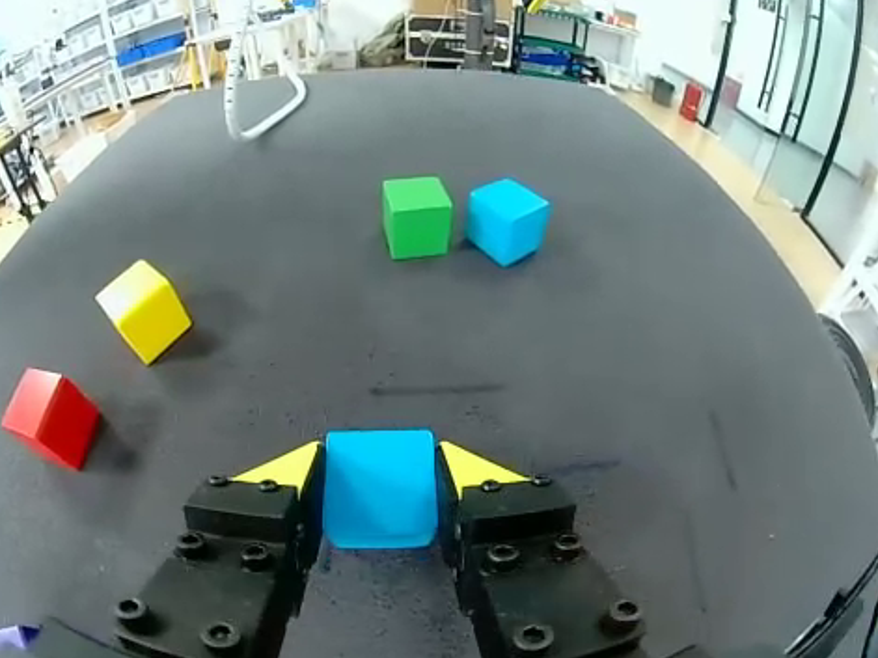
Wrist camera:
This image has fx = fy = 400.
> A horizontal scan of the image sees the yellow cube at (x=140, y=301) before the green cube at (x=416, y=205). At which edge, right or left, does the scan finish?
right
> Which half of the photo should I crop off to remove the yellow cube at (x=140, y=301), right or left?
left
